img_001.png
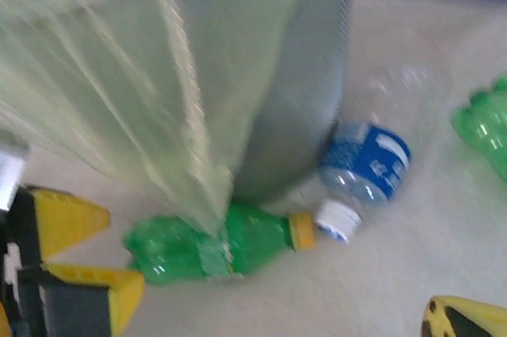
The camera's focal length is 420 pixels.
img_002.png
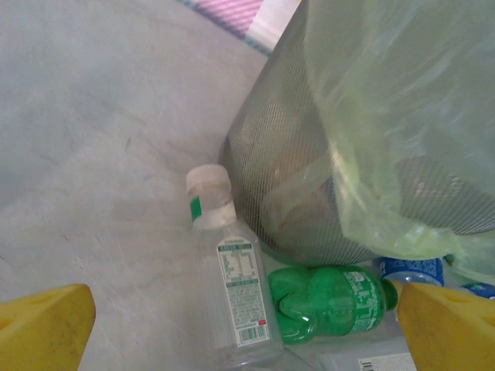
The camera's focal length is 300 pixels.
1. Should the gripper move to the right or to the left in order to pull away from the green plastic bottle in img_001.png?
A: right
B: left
A: right
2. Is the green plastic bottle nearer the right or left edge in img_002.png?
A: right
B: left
A: right
